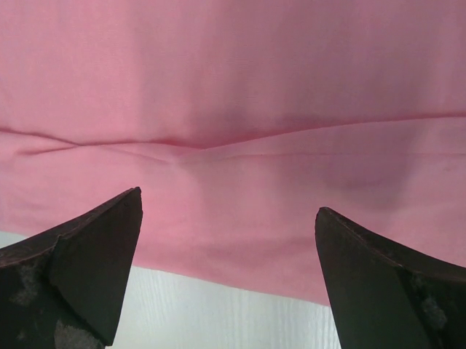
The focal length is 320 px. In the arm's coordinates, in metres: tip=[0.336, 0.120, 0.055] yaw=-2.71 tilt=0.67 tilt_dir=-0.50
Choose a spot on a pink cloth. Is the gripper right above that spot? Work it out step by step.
Pink cloth: pixel (233, 88)
Where the gripper would land: (257, 181)
Offset right in the image ≈ -0.014 m
Offset up in the image ≈ 0.053 m
Image right, in the arm's axes = (cos(yaw), sin(yaw)) = (cos(-2.71), sin(-2.71)) = (-0.908, -0.418)
Image up, in the arm's axes = (-sin(yaw), cos(yaw)) = (0.418, -0.908)
Move = offset right × image right + offset up × image up = -0.014 × (-0.908, -0.418) + 0.053 × (0.418, -0.908) = (0.035, -0.042) m
New position = tip + move = (0.336, 0.120) + (0.035, -0.042) = (0.371, 0.078) m
Length of the move = √(0.035² + (-0.042)²) = 0.055 m
Lined up (within 0.02 m)? 0.055 ≥ 0.02, so no
